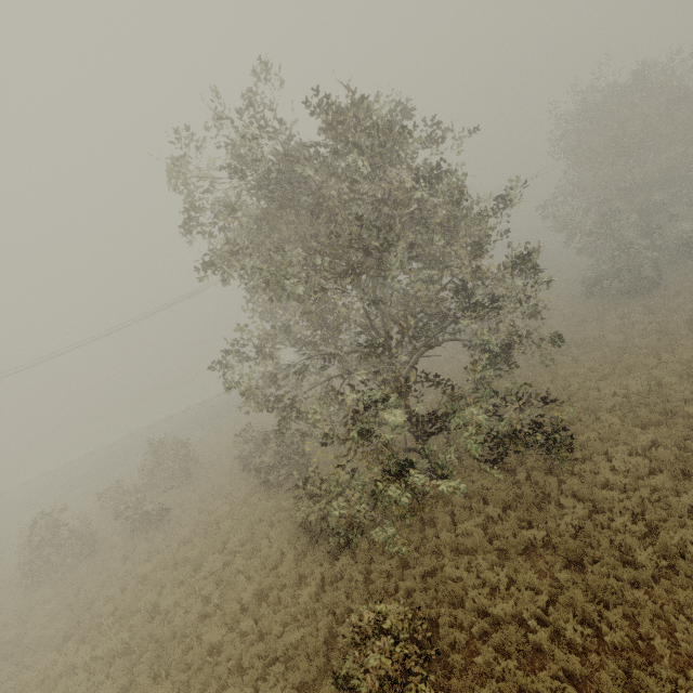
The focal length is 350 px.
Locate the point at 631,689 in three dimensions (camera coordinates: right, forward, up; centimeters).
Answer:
(557, 677, -670)

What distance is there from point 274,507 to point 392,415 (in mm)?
10897

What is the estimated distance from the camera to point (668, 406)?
41.9 feet

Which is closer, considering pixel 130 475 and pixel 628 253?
pixel 628 253

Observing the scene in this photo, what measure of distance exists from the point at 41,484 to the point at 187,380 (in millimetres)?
33686

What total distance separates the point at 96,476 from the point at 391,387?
3028 centimetres

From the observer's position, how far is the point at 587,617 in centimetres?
801

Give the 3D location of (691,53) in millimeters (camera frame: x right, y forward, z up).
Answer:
(20466, 20562, 17382)

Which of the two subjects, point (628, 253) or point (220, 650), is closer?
point (220, 650)

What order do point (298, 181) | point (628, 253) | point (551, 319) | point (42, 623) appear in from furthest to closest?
point (551, 319) → point (628, 253) → point (42, 623) → point (298, 181)

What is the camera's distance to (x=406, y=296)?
43.2 ft

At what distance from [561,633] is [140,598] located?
47.9ft

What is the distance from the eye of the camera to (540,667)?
7574mm

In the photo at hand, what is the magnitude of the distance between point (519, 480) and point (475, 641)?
6107 millimetres

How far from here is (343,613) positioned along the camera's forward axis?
10273mm

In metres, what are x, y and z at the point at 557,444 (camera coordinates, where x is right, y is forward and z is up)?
(6.19, 10.18, -2.88)

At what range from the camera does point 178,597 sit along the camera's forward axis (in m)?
13.0

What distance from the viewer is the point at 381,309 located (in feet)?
40.8

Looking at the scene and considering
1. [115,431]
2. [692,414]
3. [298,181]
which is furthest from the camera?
[115,431]

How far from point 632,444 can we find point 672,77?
22.8 meters

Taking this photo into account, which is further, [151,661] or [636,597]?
[151,661]
